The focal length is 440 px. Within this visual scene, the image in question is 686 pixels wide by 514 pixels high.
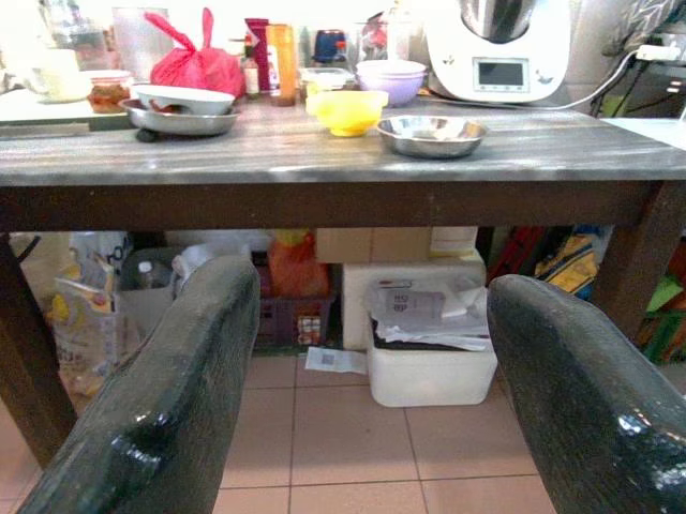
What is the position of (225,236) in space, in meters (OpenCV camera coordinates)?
(-0.337, -0.055, 1.238)

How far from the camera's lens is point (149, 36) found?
1.00 metres

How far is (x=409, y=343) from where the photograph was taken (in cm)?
100.2

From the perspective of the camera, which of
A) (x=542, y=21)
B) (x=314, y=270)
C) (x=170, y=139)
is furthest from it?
(x=314, y=270)

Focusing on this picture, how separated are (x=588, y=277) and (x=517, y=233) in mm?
389

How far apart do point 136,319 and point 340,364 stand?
0.56m

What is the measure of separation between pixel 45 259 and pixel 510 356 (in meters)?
1.23

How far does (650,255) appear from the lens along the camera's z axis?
2.150 feet

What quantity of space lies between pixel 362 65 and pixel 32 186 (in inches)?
25.46

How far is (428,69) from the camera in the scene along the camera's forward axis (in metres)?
1.03

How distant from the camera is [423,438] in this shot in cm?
104.8

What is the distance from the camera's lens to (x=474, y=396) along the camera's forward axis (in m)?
1.11

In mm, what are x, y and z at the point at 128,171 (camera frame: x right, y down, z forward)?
(-263, -102, 528)

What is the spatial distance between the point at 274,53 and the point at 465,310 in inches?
27.47

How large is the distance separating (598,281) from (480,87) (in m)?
0.45

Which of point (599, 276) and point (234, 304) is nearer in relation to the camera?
point (234, 304)

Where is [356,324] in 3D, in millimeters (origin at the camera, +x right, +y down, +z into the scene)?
(33, 194, 1213)

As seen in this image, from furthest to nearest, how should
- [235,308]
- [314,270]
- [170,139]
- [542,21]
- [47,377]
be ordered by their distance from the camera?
[314,270] > [542,21] > [47,377] > [170,139] > [235,308]

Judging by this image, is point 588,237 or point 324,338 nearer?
point 588,237

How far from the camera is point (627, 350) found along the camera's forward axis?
67mm

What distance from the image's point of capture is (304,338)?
1.28 meters

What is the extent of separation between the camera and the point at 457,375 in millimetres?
1056

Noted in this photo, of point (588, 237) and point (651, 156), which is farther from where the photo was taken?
point (588, 237)
